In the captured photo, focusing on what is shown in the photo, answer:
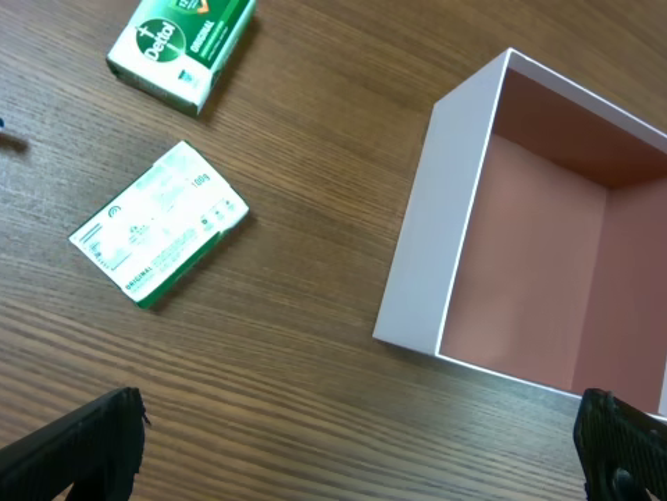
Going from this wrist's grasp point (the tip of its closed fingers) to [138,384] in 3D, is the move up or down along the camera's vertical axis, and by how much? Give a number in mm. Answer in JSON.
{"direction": "down", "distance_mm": 47}

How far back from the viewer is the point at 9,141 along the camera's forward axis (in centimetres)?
27.1

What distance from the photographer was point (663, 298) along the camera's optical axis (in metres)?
0.312

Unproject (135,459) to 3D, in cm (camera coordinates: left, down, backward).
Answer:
(4.1, 4.3, -9.5)

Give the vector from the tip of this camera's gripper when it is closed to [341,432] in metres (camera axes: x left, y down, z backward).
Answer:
(-0.001, 0.091, -0.216)

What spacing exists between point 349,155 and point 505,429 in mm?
245

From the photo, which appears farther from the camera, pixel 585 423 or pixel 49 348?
pixel 49 348

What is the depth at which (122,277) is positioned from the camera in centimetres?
25.6

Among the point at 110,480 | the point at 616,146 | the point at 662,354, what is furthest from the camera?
the point at 616,146

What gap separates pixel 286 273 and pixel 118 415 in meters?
0.222

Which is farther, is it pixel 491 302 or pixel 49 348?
pixel 491 302

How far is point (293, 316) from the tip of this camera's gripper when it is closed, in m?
0.215

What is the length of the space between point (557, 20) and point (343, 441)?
405 millimetres

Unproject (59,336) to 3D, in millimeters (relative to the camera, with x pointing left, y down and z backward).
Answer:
(158, 50, -270)

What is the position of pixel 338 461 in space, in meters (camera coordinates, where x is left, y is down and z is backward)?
(-0.004, 0.144, -0.308)

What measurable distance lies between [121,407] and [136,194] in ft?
0.647

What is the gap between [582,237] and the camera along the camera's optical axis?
1.256 ft

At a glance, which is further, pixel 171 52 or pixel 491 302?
pixel 491 302

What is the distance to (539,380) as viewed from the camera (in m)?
0.359

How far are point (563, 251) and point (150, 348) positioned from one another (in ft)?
1.079

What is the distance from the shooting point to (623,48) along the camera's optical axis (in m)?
0.419

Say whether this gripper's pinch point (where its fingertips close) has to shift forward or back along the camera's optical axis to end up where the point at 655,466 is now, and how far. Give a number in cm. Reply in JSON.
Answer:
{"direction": "back", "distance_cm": 2.8}

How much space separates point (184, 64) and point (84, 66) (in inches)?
2.53

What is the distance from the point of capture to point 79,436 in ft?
0.254

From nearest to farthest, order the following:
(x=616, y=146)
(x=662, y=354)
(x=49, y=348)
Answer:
(x=49, y=348)
(x=662, y=354)
(x=616, y=146)

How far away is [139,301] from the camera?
0.258m

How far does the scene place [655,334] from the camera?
31.0 centimetres
